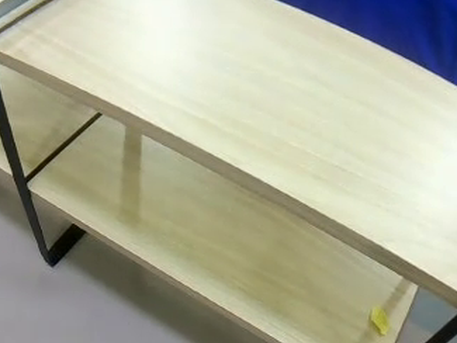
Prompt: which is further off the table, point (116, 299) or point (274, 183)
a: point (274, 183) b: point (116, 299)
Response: a

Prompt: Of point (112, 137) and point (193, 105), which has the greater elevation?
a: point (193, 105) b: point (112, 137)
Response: a

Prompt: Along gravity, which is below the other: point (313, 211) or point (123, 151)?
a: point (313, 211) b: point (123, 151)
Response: b

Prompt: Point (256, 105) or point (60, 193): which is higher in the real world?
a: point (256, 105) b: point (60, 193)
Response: a

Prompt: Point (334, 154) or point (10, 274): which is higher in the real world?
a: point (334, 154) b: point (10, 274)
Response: a

